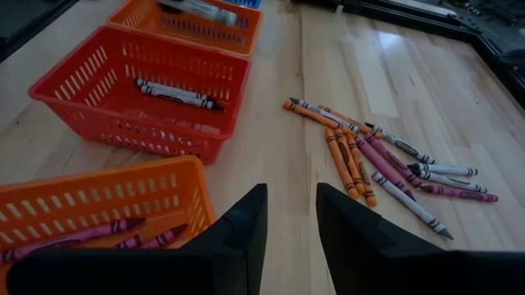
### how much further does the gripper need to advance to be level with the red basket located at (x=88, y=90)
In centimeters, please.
about 15.2 cm

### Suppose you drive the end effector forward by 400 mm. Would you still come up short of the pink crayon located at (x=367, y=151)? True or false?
false

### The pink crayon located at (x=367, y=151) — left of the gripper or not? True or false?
false

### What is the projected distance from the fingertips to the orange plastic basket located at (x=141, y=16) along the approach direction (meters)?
about 0.261 m

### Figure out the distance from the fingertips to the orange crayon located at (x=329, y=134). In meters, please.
about 0.207 m

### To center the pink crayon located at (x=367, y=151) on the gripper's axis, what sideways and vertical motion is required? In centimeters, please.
10.3 cm to the right / 5.2 cm down

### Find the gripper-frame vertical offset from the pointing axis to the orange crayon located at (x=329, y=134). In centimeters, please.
3.6 cm down

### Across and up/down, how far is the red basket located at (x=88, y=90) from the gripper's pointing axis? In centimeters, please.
17.4 cm to the left / 2.0 cm up

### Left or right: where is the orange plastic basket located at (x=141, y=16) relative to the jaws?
left

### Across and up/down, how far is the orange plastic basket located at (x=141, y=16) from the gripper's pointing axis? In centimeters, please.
16.1 cm to the left / 9.3 cm up

